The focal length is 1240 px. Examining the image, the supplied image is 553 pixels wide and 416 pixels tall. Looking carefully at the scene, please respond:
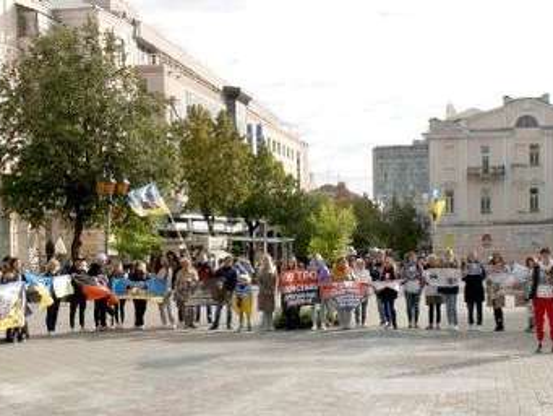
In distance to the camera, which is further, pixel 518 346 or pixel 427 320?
pixel 427 320

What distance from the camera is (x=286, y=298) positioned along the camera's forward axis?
86.1ft

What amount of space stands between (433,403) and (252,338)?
10.5 m

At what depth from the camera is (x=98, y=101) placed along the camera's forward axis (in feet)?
142

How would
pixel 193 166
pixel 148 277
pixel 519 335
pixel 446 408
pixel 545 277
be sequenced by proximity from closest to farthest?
pixel 446 408 → pixel 545 277 → pixel 519 335 → pixel 148 277 → pixel 193 166

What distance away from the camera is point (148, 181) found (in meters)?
44.5

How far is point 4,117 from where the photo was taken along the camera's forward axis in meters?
43.8

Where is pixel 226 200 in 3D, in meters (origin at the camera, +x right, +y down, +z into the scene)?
(-2.60, -0.38, 64.37)

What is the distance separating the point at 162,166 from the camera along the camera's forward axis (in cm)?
4520

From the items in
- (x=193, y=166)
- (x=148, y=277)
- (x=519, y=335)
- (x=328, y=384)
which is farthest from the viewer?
(x=193, y=166)

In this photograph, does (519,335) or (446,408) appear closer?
(446,408)

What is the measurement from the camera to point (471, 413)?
41.9 feet

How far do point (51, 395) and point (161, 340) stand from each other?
8802mm

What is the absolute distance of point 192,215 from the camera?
71.7 m

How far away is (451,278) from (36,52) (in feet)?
73.6

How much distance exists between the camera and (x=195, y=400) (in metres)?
14.3

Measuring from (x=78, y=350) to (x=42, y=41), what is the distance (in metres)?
23.4

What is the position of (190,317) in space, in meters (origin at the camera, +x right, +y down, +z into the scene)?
(-1.90, 2.43, 27.52)

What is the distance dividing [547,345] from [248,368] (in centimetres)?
608

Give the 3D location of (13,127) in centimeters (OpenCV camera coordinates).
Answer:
(-921, -282, 4383)

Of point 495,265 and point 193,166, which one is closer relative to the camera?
point 495,265

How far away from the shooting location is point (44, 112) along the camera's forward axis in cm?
4277

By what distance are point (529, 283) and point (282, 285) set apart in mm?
6512
